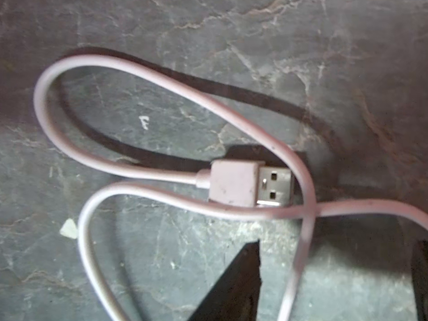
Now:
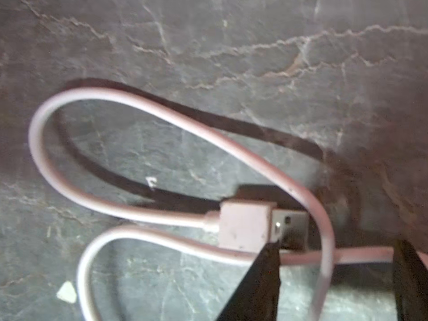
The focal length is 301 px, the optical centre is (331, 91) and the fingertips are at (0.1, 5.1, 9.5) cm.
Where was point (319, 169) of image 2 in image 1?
[302, 102]
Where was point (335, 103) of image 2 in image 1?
[316, 37]
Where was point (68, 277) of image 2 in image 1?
[70, 214]
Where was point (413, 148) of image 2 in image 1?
[391, 78]
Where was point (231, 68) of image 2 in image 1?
[217, 7]
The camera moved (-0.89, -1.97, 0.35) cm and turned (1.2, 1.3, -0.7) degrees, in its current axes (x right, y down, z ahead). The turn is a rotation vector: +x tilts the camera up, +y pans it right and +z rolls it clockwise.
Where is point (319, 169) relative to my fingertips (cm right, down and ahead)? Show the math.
Same point in image 1: (302, 102)
Lens distortion: small
Without the rotation = (302, 102) rotated by (-1.2, -1.3, 0.7) degrees = (295, 108)
Parallax in y = 108 - 169 = -61 px
Pixels from centre = 108 - 91 = 17 px
Depth = (focal length * move down - pixels from centre * move ahead) / parallax = (301 * (-1.97) - 17 * 0.35) / (-61) = (-592.97 - 5.95) / (-61) = -598.92 / (-61) = 9.8 cm
Right of the camera = (x - centre x) * depth / focal length = (319 - 331) * 9.8 / 301 = -0.4 cm
Down from the camera = (y - centre y) * depth / focal length = (169 - 91) * 9.8 / 301 = 2.5 cm
Offset = (right, down, depth) - fingertips = (-0.4, 2.5, 9.8) - (0.1, 5.1, 9.5) = (-0.5, -2.6, 0.3) cm
Between the fingers? no
